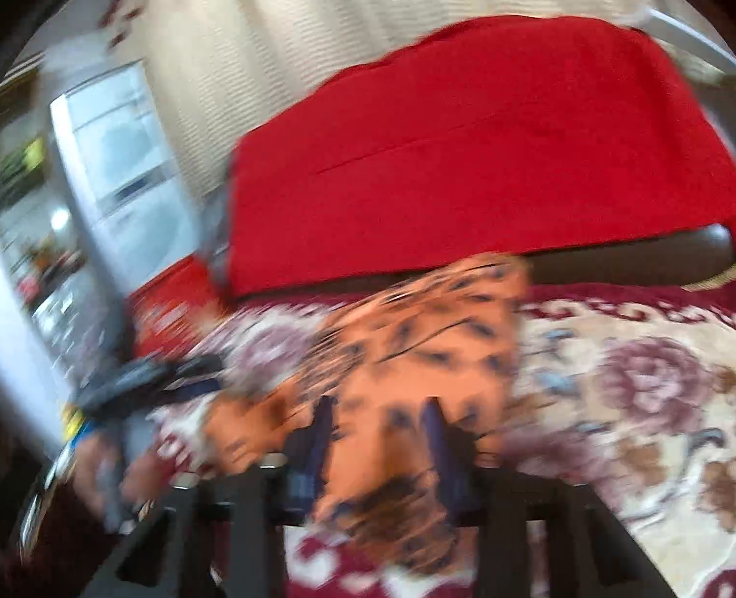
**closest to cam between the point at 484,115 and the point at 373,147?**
point at 484,115

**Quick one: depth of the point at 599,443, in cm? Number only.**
15.9

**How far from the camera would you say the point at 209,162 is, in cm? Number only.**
117.5

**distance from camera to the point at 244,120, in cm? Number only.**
99.0

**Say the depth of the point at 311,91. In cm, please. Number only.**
85.5

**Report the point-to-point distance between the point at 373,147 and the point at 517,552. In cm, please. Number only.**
66.9

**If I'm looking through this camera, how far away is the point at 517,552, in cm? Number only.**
3.9

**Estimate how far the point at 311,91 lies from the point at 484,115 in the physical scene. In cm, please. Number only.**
69.6

